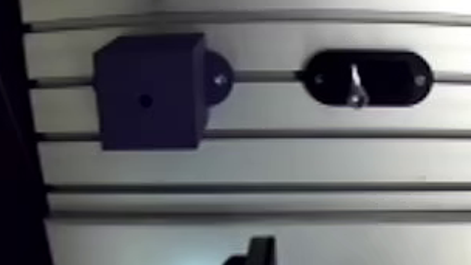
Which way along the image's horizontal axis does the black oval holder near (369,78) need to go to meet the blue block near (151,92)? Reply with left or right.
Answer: left
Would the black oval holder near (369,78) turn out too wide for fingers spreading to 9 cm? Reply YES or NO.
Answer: NO
